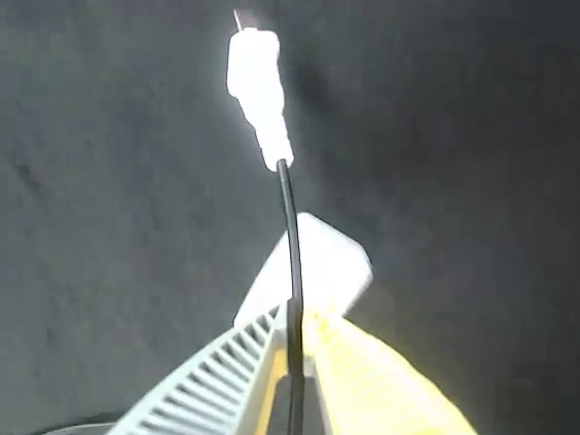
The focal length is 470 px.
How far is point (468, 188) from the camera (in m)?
0.17
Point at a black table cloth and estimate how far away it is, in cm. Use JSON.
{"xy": [514, 155], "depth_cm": 17.1}
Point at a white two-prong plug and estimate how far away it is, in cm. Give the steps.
Location: (257, 76)
Endpoints: (231, 94), (283, 88)
Apparent size = √((283 - 231)² + (94 - 88)²) = 52 px
True size ≈ 1.6 cm
Distance from the camera = focal length × true size / apparent size = 470 × 1.6 / 52 = 14.5 cm
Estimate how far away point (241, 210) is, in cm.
18.1
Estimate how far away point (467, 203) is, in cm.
17.6
